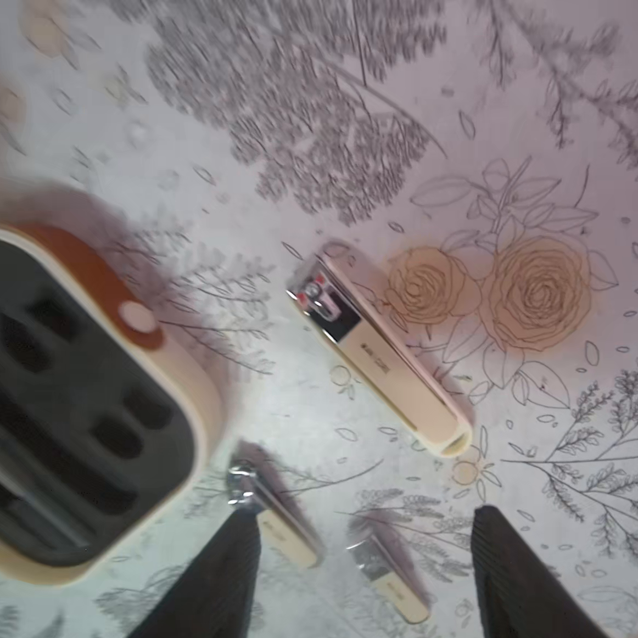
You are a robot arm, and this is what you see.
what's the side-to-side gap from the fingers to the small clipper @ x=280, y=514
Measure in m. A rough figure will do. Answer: left 0.03 metres
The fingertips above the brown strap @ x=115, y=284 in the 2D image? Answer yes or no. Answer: no
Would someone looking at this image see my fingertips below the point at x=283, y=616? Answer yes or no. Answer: no
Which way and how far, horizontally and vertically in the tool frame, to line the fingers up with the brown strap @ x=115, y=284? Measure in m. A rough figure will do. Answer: left 0.09 metres, then up 0.04 metres
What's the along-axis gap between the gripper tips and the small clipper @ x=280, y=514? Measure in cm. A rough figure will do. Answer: about 4 centimetres
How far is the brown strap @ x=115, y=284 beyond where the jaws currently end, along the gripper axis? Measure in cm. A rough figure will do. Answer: about 6 centimetres
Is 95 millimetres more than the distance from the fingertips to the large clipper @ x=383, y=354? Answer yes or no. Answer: yes
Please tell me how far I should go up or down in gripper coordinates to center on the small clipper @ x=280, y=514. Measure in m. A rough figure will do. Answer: down 0.04 metres
